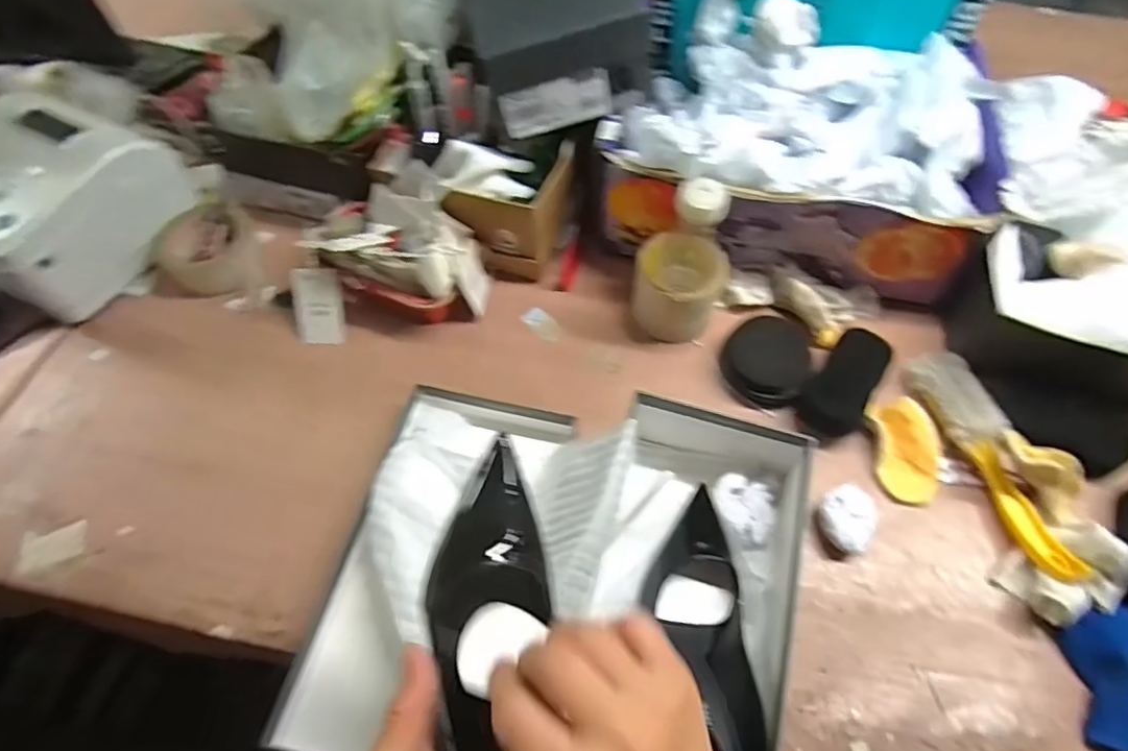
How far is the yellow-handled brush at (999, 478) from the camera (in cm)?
58.4
